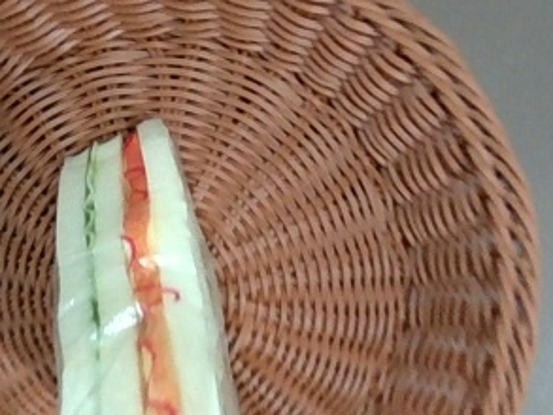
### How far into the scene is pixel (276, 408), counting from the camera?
The depth is 31.9 centimeters.

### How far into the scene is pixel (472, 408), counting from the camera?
The depth is 29.0 centimeters.

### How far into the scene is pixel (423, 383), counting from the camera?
The depth is 31.1 centimeters.

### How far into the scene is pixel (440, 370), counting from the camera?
The depth is 30.6 centimeters.

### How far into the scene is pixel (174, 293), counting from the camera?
The depth is 23.6 centimeters.

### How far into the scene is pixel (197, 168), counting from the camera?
The depth is 30.9 centimeters.

